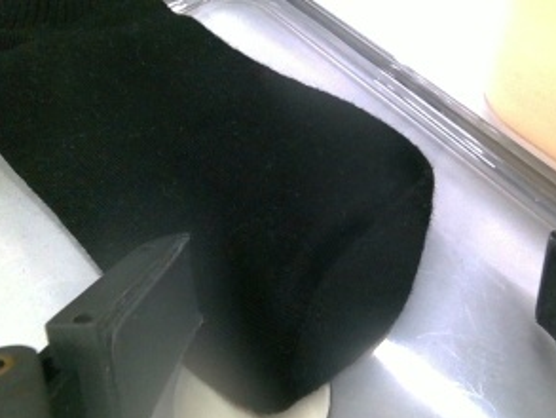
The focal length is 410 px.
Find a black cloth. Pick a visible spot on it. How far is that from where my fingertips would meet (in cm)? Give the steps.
Where the fingertips would meet: pixel (362, 251), depth ≈ 11.2 cm
Black cloth: pixel (164, 139), depth ≈ 12.2 cm
Forward = object depth − fingertip depth = 12.2 − 11.2 = 1.0 cm
Right of the fingertips ≈ -5.8 cm
Down from the fingertips ≈ -3.2 cm
Distance = √(forward² + right² + down²) = √(1.0² + (-5.8)² + (-3.2)²) = 6.7 cm
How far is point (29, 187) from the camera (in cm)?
12.1
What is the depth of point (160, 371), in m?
0.068
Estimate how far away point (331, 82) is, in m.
0.148
